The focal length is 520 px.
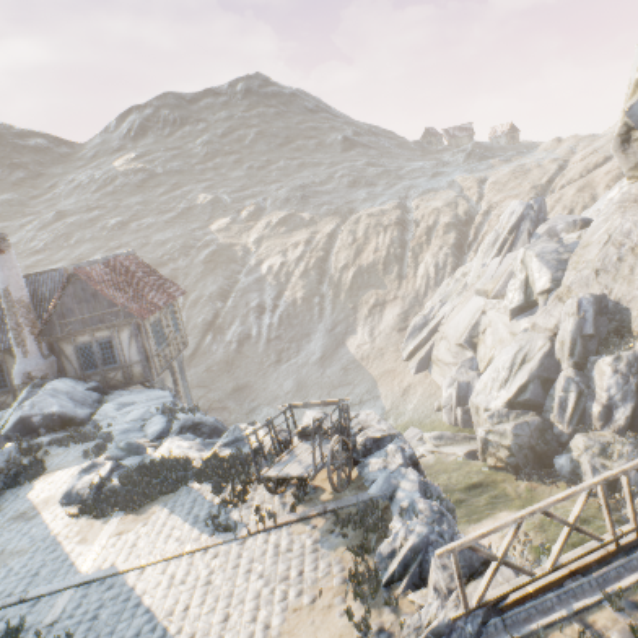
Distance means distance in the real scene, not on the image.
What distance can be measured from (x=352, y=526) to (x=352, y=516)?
417 mm

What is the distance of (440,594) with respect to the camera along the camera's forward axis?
8.27 meters

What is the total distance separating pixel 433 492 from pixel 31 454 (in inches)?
607

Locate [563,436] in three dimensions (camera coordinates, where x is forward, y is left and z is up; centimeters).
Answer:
(2565, -1234, -586)

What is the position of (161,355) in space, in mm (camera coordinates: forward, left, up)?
(27964, 7561, -1590)

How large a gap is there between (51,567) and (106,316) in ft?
47.3

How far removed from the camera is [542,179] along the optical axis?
5781cm

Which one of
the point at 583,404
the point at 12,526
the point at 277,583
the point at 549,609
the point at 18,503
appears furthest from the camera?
the point at 583,404

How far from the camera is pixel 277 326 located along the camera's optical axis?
53127 mm

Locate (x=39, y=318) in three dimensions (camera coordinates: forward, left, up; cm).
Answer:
(2708, 1286, 31)

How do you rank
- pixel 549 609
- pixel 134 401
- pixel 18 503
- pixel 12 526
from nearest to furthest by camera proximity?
pixel 549 609, pixel 12 526, pixel 18 503, pixel 134 401

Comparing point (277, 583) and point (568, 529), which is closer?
point (568, 529)

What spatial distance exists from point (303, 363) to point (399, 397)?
11.7 meters

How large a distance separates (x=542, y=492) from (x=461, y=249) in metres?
33.8

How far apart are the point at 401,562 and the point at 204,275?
57.5m

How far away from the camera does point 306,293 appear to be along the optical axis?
184 ft

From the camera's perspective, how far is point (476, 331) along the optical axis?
37276mm

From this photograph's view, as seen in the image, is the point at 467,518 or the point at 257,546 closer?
the point at 257,546

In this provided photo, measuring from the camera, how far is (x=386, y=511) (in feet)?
35.8

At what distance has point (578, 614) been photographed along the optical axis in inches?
290

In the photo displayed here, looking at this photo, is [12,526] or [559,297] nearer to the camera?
[12,526]

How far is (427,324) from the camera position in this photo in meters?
44.9

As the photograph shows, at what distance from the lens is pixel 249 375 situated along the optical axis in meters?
48.9
